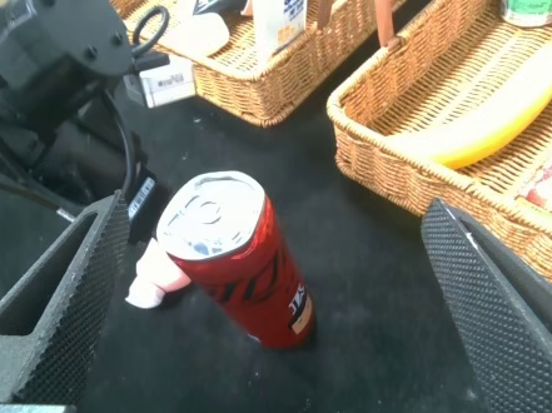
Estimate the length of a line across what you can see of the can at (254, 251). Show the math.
Actual span: about 5.2 cm
Endpoints: (210, 296), (279, 227)
Apparent span = sqrt((279 - 210)^2 + (296 - 227)^2) = 98 px
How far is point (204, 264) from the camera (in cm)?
19.5
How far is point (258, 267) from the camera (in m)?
0.209
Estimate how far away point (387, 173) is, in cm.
31.6
